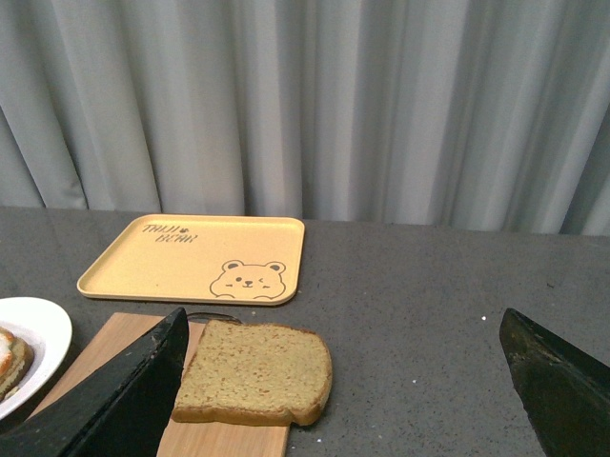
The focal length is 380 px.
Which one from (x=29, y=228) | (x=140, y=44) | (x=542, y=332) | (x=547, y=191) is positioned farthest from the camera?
(x=29, y=228)

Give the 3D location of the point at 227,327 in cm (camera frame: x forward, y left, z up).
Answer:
(43.9, 9.1, -11.0)

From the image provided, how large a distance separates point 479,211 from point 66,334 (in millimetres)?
663

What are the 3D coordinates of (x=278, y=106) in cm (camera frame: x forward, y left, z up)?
(61.5, 4.3, 20.7)

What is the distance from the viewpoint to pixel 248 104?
64.2cm

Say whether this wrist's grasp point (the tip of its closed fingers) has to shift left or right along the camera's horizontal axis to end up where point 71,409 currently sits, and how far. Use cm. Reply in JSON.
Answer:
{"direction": "left", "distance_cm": 4.8}

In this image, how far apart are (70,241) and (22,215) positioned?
184mm

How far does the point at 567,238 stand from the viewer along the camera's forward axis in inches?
26.01

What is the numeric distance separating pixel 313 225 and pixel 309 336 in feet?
1.06

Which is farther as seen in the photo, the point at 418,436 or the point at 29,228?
the point at 29,228

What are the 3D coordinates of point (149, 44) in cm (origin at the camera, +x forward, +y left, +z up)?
(58.8, 24.4, 29.6)

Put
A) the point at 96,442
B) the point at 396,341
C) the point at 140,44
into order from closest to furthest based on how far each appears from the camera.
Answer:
the point at 96,442 → the point at 396,341 → the point at 140,44

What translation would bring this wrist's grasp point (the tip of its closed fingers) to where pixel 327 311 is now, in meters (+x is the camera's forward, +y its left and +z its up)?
(0.398, -0.021, -0.081)

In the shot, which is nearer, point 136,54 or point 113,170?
point 136,54

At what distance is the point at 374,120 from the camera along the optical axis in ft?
2.12

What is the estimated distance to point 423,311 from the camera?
1.626ft

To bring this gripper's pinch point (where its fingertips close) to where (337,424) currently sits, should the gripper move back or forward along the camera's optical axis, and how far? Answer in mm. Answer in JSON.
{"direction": "forward", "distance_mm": 260}

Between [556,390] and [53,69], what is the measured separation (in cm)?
77.8

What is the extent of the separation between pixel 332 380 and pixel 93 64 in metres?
0.57

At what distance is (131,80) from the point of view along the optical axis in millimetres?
617

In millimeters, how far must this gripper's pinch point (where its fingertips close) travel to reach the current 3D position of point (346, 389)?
326

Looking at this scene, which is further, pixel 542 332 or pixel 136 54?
pixel 136 54

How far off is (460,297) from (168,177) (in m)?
0.54

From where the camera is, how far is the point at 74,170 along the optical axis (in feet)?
2.36

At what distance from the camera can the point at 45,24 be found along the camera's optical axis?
58.2cm

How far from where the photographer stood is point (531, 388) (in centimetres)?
8.7

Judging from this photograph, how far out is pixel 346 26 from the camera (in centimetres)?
56.1
